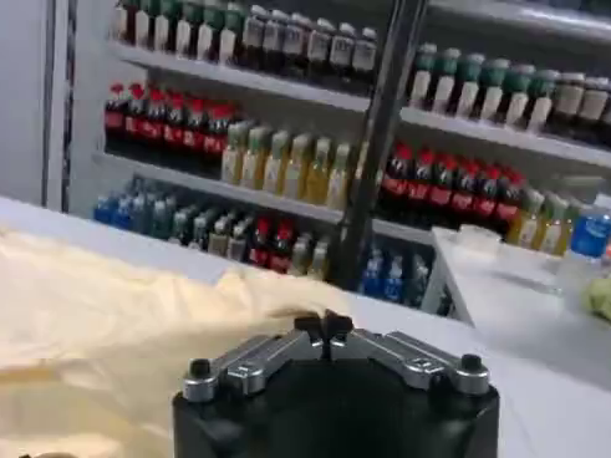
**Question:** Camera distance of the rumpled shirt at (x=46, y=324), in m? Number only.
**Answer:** 0.38

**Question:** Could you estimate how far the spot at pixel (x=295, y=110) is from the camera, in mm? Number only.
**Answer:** 1569

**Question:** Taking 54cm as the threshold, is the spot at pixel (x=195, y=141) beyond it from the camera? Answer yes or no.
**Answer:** Yes.

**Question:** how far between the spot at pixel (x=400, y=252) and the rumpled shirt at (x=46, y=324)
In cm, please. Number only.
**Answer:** 126

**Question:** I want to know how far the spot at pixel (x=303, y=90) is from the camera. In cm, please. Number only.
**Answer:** 125

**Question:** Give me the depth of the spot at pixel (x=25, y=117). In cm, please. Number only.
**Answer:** 207

